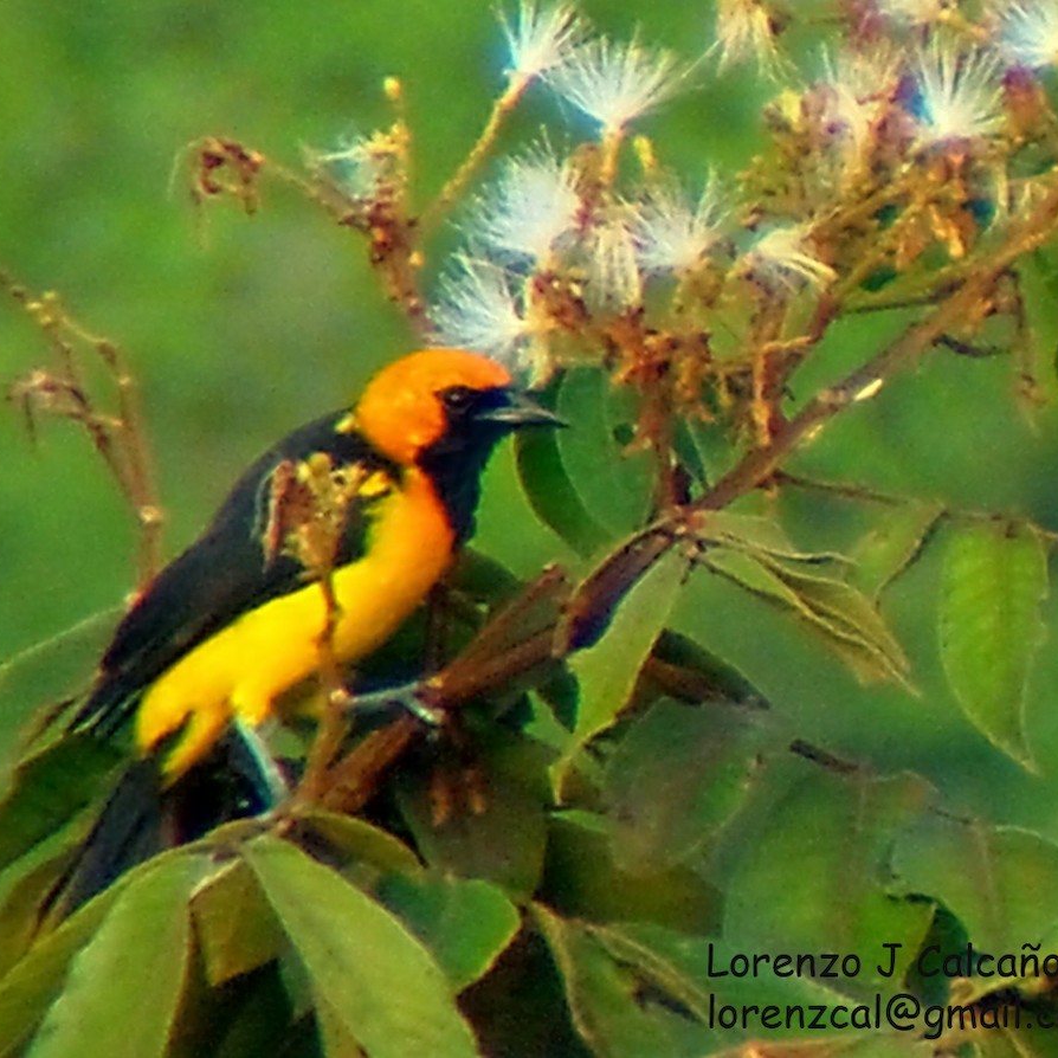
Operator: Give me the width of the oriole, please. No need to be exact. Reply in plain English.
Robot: About 55 mm across.
